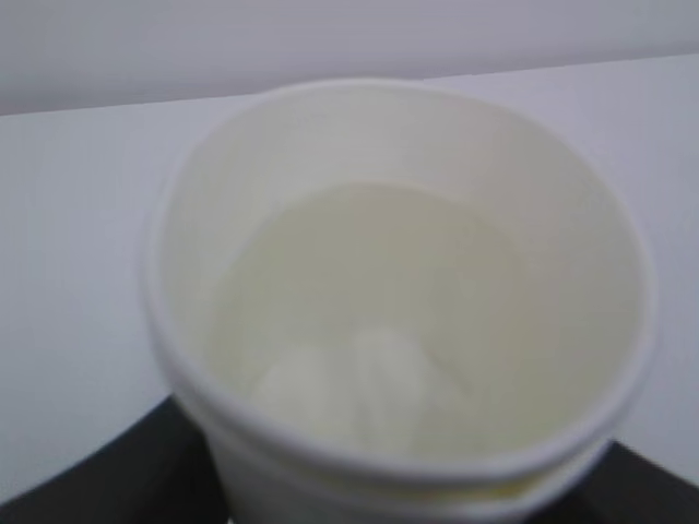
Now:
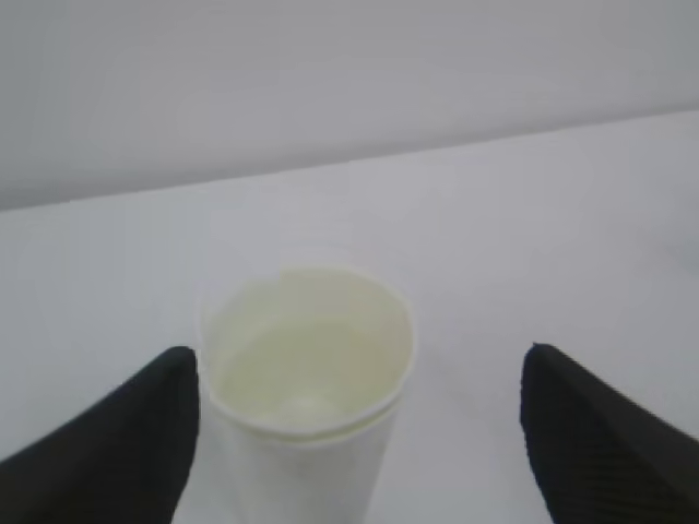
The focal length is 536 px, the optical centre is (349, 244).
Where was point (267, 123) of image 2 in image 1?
[282, 37]
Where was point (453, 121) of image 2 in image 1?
[501, 47]
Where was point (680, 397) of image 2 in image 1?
out of view
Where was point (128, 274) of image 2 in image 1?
[108, 204]
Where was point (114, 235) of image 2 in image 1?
[94, 158]
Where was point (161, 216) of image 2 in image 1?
[152, 139]
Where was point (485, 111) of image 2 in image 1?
[539, 36]
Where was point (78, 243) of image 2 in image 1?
[50, 166]
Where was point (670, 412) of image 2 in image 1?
out of view
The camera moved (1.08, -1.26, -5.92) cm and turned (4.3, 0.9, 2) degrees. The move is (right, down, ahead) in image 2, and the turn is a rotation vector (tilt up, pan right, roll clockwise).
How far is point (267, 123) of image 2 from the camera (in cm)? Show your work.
In image 1: (282, 37)
Lens distortion: small
Without the rotation = (282, 37) rotated by (-4.3, -0.9, -2) degrees = (269, 84)
Parallax in y = 84 - 123 = -39 px
Pixels from centre = 84 - 244 = -160 px
Depth = (focal length · move down - pixels from centre · move ahead) / parallax = (536 · (-1.26) - (-160) · (-5.92)) / (-39) = (-675.36 - 947.2) / (-39) = -1622.56 / (-39) = 41.6 cm
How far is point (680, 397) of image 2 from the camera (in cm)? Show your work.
In image 1: out of view, so can't triangulate
Estimated depth ≈ 26.0 cm
